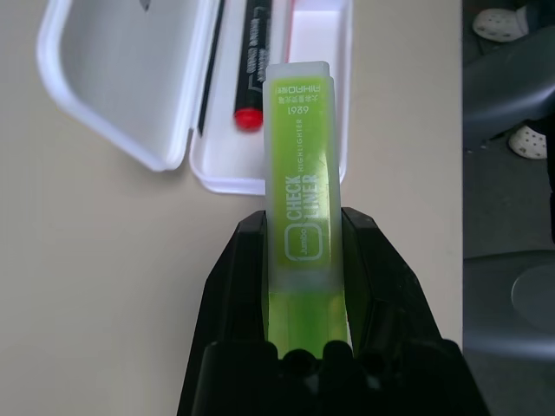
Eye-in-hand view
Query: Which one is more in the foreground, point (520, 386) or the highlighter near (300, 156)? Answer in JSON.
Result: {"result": "highlighter near (300, 156)"}
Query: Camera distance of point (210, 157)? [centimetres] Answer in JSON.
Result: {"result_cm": 20}
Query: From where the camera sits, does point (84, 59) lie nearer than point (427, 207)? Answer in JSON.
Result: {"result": true}
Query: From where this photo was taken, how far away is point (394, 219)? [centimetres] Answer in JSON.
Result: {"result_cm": 18}
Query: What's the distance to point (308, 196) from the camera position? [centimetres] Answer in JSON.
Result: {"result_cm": 11}
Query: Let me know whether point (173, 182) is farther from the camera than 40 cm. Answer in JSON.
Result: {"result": false}
